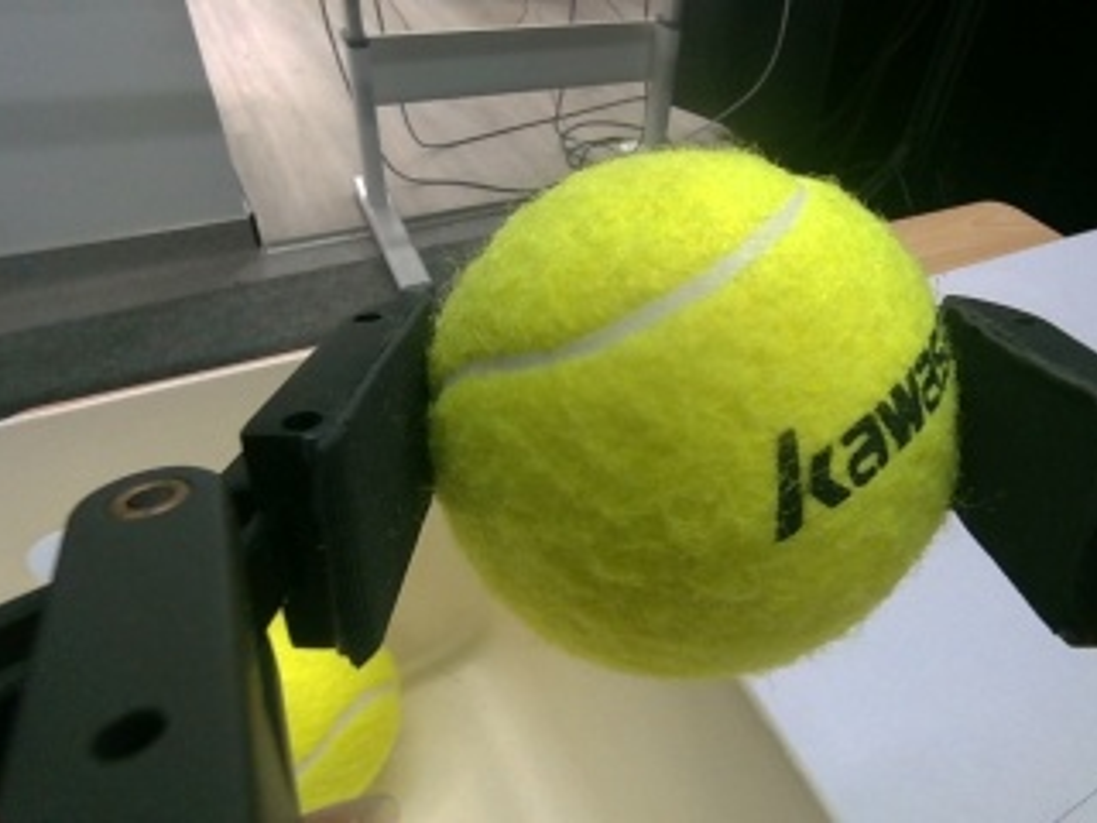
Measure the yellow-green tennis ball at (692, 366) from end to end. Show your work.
True size ≈ 5.3 cm
Edge pixels: (692, 152), (692, 673)
Size in pixels = 673 - 152 = 521 px
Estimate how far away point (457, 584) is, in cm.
27.3
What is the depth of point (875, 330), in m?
0.07
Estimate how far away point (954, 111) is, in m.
1.49
